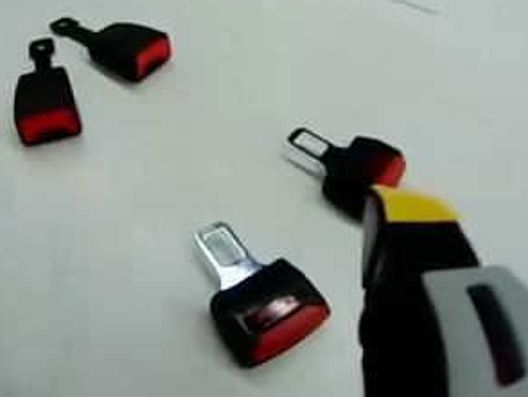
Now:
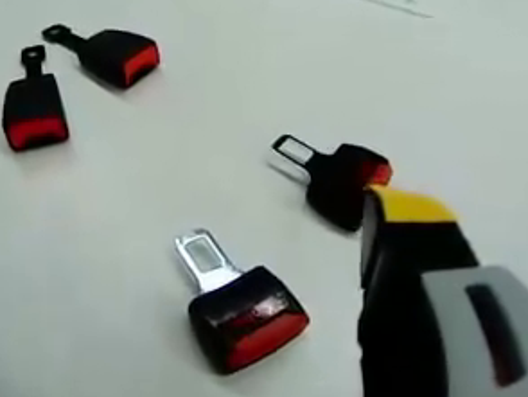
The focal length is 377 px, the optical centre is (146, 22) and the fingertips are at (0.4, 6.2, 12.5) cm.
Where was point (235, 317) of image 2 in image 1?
[258, 310]
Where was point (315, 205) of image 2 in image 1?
[331, 198]
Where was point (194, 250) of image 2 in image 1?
[214, 244]
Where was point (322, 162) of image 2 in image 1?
[337, 155]
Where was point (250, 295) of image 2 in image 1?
[272, 288]
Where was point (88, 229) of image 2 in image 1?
[104, 224]
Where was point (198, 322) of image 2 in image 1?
[220, 316]
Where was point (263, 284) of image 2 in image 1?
[284, 277]
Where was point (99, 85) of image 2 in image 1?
[110, 78]
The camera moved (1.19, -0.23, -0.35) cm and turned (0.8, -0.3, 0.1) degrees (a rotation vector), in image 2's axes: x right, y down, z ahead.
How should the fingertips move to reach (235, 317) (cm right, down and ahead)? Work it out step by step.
Match in image 1: (258, 310)
Lens distortion: too large to triangulate
Depth by eye ~ 13.1 cm
Right of the camera ~ 4.2 cm
Down from the camera ~ 13.7 cm
From the fingertips = (right, down, depth) - fingertips = (4.2, 13.7, 13.1) - (0.4, 6.2, 12.5) = (3.8, 7.5, 0.6) cm
Is that point where the fingertips would close? no
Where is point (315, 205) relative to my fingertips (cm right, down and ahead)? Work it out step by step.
Match in image 1: (331, 198)
Lens distortion: too large to triangulate
Depth by eye ~ 19.9 cm
Right of the camera ~ 10.6 cm
Down from the camera ~ 11.5 cm
From the fingertips = (right, down, depth) - fingertips = (10.6, 11.5, 19.9) - (0.4, 6.2, 12.5) = (10.2, 5.3, 7.4) cm
Is that point where the fingertips would close? no
